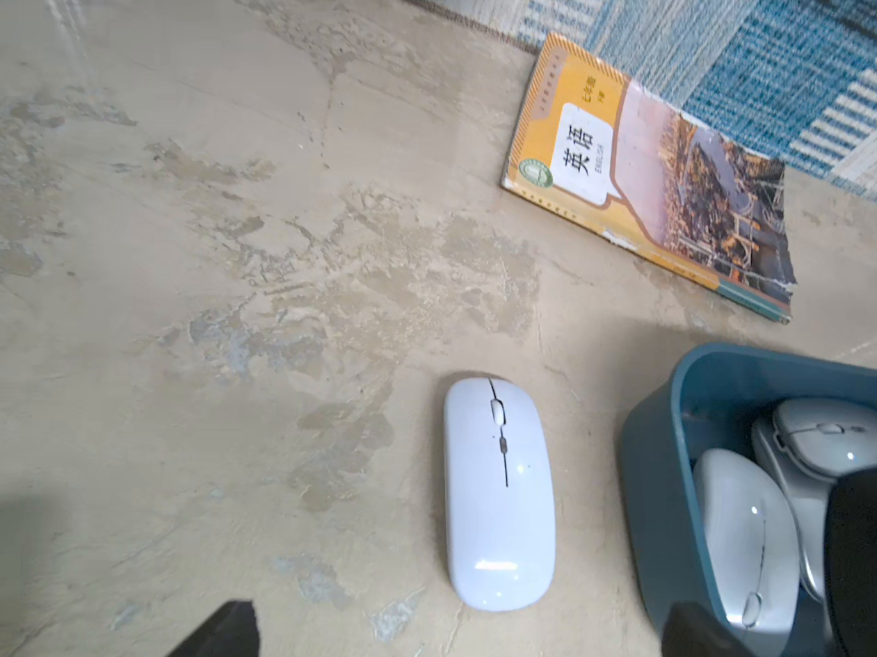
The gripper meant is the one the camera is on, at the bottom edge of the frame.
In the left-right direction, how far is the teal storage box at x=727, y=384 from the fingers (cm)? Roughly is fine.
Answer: 16 cm to the right
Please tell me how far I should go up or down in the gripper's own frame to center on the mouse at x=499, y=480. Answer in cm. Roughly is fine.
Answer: 6 cm down
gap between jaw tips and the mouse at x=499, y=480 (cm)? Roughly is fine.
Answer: 13 cm
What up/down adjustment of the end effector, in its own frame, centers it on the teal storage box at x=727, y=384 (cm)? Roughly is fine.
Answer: 5 cm down
